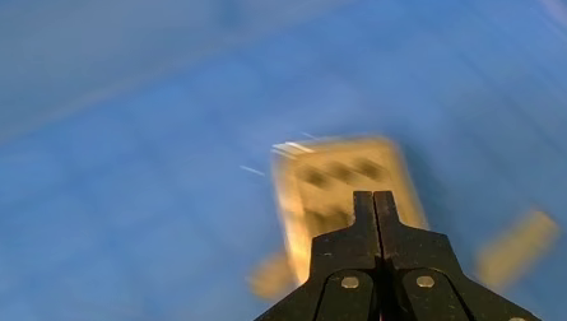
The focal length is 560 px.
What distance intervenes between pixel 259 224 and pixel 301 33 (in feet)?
0.339

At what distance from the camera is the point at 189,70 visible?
0.250 metres

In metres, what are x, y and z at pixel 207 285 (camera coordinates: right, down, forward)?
(-0.027, 0.044, 0.196)

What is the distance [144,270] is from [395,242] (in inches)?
4.04

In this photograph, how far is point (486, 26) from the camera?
28.1 centimetres

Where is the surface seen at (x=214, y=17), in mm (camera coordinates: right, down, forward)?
(-29, -61, 246)

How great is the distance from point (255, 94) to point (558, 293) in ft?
0.488

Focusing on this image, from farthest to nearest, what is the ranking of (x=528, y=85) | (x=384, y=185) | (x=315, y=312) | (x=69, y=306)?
(x=528, y=85)
(x=384, y=185)
(x=69, y=306)
(x=315, y=312)

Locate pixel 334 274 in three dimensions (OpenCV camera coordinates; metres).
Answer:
(0.011, 0.025, 0.118)

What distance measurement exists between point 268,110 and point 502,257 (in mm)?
115

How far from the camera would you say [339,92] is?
0.820 feet

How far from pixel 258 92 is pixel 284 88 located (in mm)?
12

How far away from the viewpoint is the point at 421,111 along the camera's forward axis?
247mm

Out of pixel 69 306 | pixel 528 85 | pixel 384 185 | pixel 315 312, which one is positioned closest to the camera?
pixel 315 312

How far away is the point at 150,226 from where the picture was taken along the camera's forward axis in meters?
0.208

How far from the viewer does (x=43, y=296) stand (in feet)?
0.629

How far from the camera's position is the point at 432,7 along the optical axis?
0.936 ft

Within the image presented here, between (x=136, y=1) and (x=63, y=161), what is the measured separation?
0.220 ft

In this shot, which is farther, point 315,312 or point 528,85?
point 528,85

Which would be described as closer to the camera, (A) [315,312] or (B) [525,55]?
(A) [315,312]

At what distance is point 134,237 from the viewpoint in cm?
20.5

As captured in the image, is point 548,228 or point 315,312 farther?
point 548,228

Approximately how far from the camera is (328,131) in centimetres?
23.7
